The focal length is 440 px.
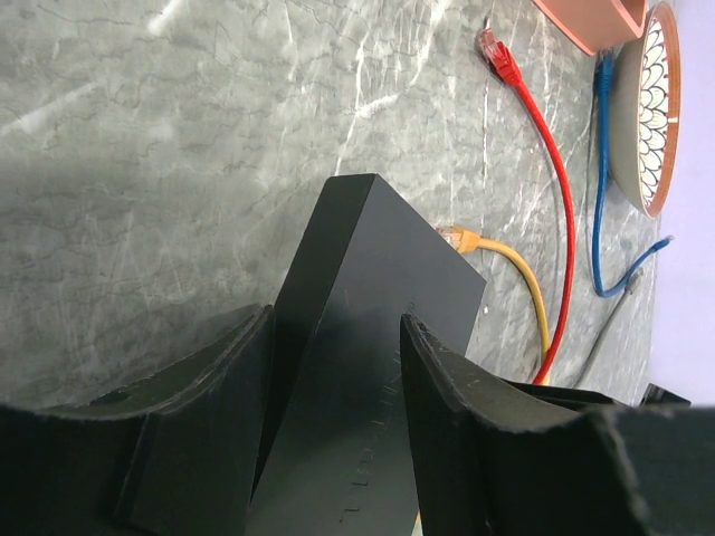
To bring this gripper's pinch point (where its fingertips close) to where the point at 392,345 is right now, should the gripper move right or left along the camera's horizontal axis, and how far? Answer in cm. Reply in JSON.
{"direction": "right", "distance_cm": 2.0}

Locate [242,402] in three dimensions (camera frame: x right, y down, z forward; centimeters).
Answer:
(-2.7, 3.2, 10.6)

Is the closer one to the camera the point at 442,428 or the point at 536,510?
the point at 536,510

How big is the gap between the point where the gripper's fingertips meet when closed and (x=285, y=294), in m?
0.022

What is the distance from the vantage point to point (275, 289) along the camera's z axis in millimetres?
158

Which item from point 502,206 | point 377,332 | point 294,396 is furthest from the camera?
point 502,206

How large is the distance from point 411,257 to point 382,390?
0.172ft

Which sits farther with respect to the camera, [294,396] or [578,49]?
[578,49]

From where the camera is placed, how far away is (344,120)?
0.577 feet

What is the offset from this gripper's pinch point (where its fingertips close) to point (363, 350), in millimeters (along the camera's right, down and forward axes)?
(9, 11, 7)

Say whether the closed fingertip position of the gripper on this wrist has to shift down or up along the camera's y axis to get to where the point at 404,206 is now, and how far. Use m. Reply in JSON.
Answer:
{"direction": "up", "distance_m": 0.042}

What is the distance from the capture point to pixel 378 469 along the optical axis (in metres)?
0.170

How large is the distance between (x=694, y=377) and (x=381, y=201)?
0.817 m

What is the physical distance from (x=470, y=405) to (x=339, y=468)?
97 mm

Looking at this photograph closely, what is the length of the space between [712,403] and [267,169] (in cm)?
86.9

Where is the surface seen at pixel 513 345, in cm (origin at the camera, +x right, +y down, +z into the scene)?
(11.3, 5.4, 31.3)

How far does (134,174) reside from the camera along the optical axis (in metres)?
0.120

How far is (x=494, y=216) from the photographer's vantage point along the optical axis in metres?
0.275

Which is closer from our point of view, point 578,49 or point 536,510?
point 536,510

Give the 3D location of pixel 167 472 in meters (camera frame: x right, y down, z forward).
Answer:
(-0.028, 0.030, 0.064)

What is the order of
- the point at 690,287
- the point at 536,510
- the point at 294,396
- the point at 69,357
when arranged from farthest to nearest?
the point at 690,287, the point at 294,396, the point at 69,357, the point at 536,510

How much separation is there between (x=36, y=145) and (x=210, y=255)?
5.3 centimetres

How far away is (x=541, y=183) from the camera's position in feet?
1.066

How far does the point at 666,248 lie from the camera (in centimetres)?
72.8

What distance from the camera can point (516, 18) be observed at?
0.276m

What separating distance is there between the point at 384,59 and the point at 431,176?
0.061m

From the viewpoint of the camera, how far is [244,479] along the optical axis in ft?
0.358
